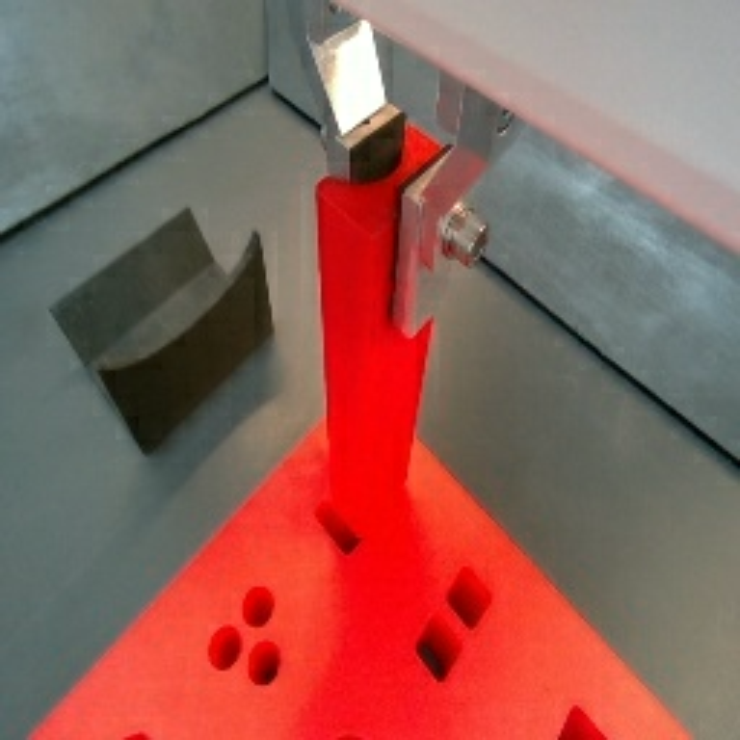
**Question:** How much further from the camera does point 235,440 appear to be than the red board near 489,683 (millimeters)? Digits only.
**Answer:** 108

**Question:** What's the camera depth reading for point 614,310 (millimeters)? Digits only.
**Answer:** 352

**Question:** Would you say point 469,322 is behind point 359,189, depth-wise, from the camera's view?
**Answer:** yes

**Question:** I wonder if point 648,487 is further away from the camera than point 547,264.
**Answer:** no

**Question:** Please determine how far apart point 648,487 and the red board near 489,683 are. (Unit: millimeters) Digits only.
**Answer:** 180

**Question:** Point 501,680 closer than 500 millimetres to the lens?
**Answer:** yes

